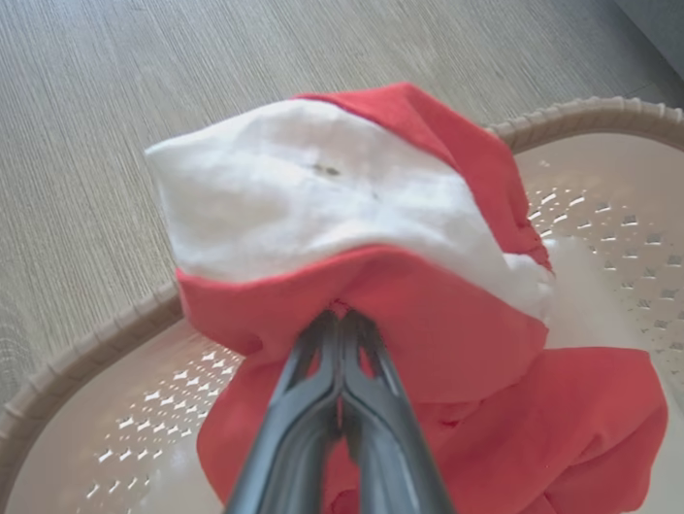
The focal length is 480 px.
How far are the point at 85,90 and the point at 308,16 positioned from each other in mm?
178

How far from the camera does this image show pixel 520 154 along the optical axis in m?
0.172

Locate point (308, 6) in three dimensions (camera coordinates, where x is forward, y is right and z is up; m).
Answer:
(0.380, -0.028, 0.201)

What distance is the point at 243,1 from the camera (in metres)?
0.380

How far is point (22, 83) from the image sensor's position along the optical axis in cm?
35.3

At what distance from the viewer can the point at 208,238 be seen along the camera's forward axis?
0.319 feet

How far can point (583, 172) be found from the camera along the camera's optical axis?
0.195 m

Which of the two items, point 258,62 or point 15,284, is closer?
point 15,284

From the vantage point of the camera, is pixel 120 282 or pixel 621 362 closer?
pixel 621 362

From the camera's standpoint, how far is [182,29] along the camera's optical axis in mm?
370

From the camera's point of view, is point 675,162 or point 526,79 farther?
point 526,79

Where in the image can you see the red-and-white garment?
(356, 215)

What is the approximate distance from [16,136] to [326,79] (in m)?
0.226

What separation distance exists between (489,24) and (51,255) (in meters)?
0.367

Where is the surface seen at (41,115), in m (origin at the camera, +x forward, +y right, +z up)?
(0.344, -0.219, 0.103)

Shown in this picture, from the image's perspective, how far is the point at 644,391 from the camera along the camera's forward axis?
0.597 ft

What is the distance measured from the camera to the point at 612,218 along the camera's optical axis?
0.699 feet

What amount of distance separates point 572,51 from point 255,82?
9.93 inches
